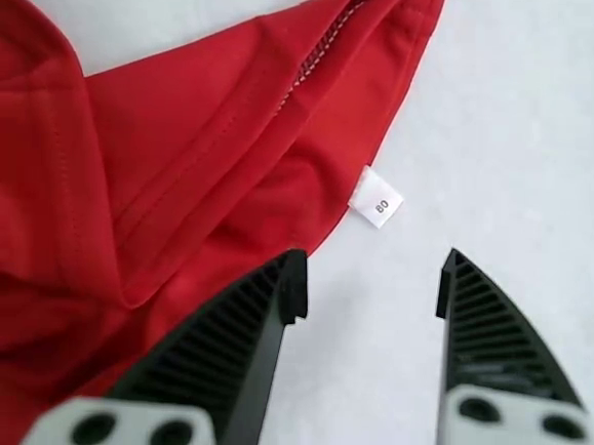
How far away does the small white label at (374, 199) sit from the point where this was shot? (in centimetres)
The small white label at (374, 199) sits about 16.1 centimetres away.
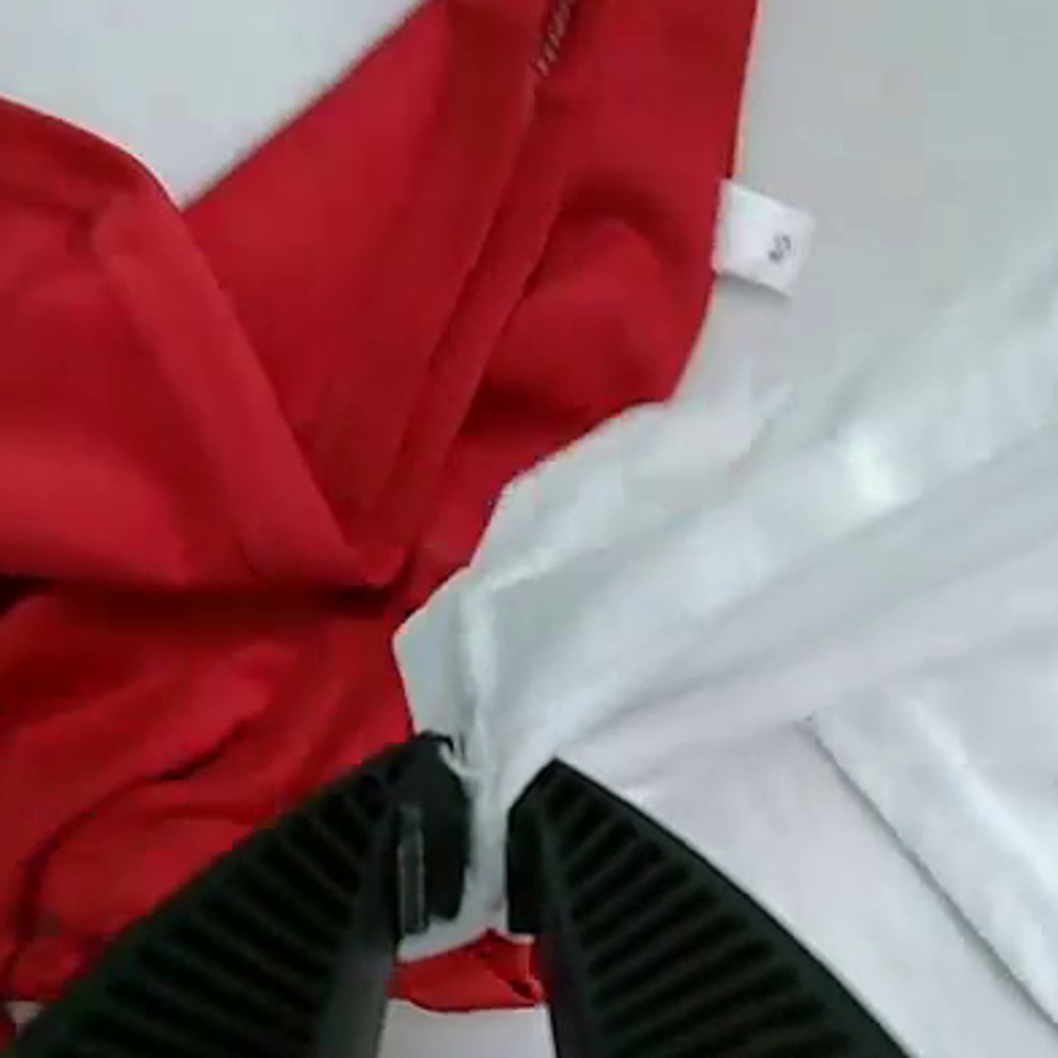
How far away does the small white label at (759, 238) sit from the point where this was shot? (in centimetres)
The small white label at (759, 238) sits about 21.1 centimetres away.
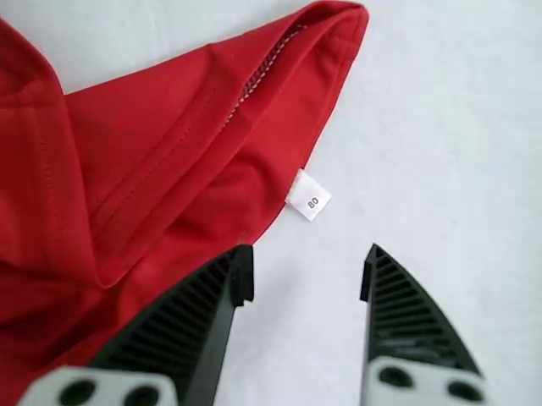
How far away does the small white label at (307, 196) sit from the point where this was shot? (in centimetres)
The small white label at (307, 196) sits about 16.0 centimetres away.
